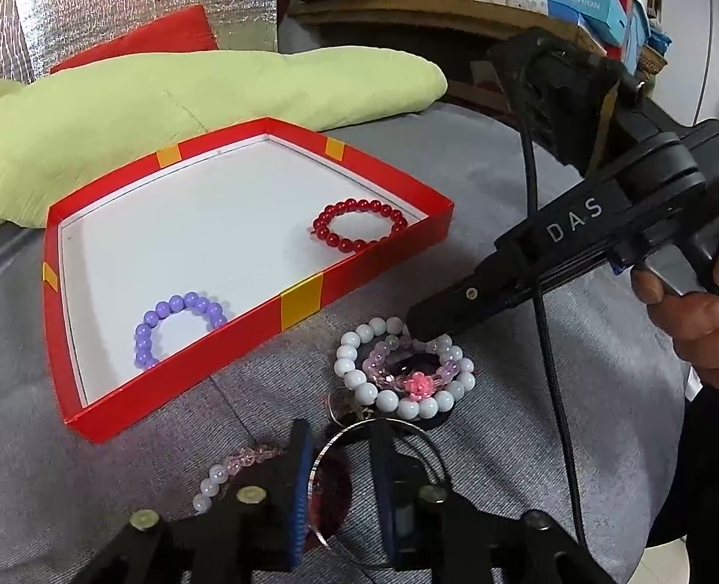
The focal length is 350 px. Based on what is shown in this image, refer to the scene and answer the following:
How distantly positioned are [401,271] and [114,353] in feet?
0.604

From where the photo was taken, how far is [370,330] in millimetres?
177

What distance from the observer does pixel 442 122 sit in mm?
504

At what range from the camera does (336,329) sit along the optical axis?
0.185 metres

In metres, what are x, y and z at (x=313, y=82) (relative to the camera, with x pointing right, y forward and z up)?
(-0.053, 0.387, 0.273)

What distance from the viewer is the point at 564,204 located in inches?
3.71

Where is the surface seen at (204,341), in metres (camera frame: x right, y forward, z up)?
(-0.070, 0.144, -0.021)

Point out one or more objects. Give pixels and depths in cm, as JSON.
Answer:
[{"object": "red tray", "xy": [302, 300], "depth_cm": 17.7}]

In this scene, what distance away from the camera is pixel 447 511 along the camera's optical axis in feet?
0.215

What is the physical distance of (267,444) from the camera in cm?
13.6

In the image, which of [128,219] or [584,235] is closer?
[584,235]

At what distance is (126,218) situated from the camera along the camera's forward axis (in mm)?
257

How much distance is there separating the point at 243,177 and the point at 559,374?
30.2 cm

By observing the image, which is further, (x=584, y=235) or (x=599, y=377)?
(x=599, y=377)

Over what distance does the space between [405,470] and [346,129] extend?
1.460 feet

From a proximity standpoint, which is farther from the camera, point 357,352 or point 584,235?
point 357,352

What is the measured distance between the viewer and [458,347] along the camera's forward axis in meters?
0.167

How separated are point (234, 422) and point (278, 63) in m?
0.430
